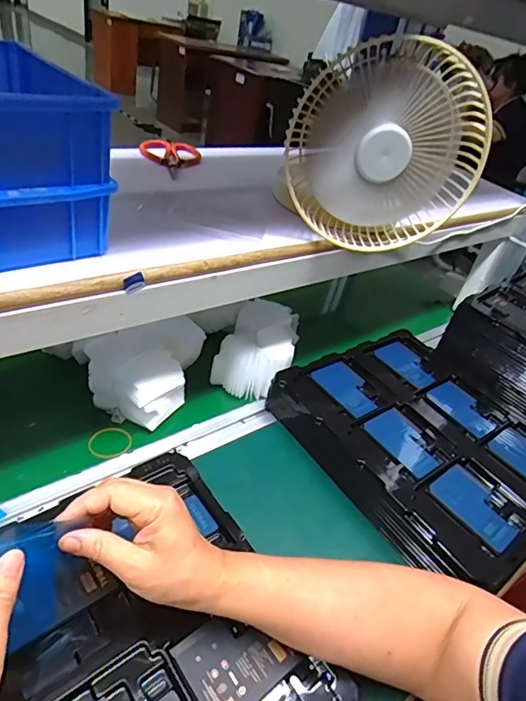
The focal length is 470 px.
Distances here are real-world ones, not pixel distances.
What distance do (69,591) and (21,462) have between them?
170 mm

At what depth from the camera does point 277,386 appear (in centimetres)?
59.6

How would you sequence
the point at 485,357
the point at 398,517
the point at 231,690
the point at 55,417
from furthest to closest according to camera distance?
the point at 485,357 → the point at 55,417 → the point at 398,517 → the point at 231,690

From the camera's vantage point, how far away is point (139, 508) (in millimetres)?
335

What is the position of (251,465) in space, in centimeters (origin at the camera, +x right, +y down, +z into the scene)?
(-1.3, 13.1, 53.5)

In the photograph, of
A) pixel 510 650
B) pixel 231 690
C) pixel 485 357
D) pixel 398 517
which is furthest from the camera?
pixel 485 357

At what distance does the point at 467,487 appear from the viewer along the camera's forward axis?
0.524 metres

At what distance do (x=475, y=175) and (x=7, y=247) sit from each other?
43.2 centimetres

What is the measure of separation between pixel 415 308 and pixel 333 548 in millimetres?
681

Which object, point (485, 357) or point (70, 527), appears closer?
point (70, 527)

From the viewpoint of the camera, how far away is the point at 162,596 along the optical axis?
0.333 metres

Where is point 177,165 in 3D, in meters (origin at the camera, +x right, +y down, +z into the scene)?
(-0.111, -0.241, 0.614)

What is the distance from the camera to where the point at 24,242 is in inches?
13.83

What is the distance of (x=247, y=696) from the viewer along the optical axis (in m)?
0.349

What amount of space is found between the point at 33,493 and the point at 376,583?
33.3 cm

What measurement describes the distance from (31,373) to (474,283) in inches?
30.78

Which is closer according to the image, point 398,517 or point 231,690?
point 231,690

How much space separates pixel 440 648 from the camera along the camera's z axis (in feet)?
1.183

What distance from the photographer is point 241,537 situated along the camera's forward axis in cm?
44.1

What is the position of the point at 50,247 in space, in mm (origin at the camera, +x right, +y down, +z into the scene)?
(-166, -81, 368)

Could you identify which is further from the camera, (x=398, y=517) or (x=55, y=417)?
(x=55, y=417)

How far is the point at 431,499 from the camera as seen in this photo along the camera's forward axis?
1.650ft

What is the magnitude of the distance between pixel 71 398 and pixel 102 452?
3.55 inches
